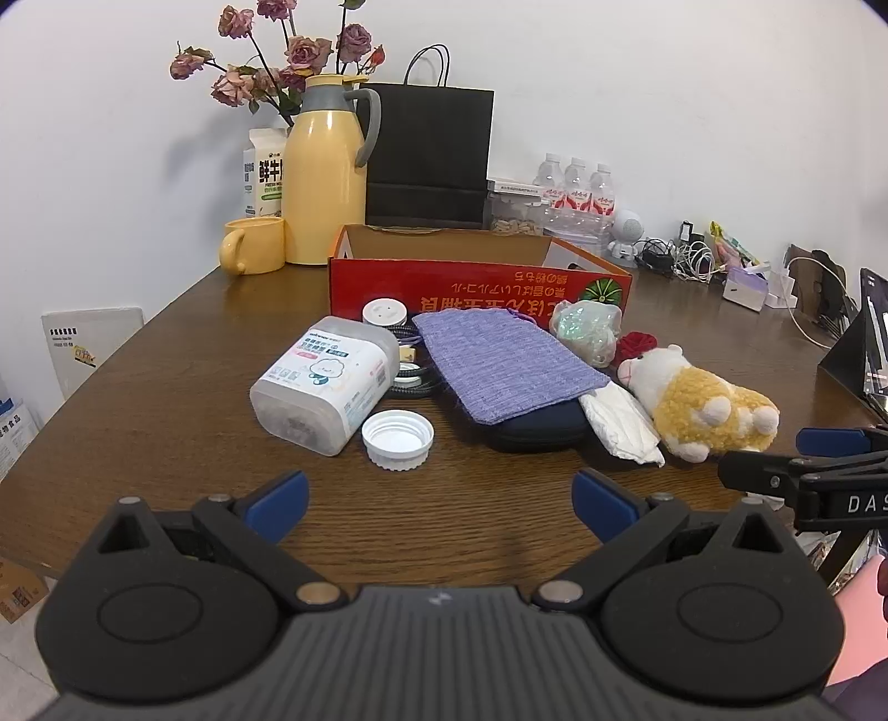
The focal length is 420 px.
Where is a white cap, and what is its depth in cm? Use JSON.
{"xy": [399, 439], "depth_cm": 23.4}
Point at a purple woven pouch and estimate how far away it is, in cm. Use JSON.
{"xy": [504, 366], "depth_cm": 28.1}
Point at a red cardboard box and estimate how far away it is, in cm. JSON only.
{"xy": [427, 269], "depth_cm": 38.5}
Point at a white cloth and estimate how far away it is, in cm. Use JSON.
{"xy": [621, 424], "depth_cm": 24.6}
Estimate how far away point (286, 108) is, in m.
0.606
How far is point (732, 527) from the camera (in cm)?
7.1
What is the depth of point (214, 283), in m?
0.529
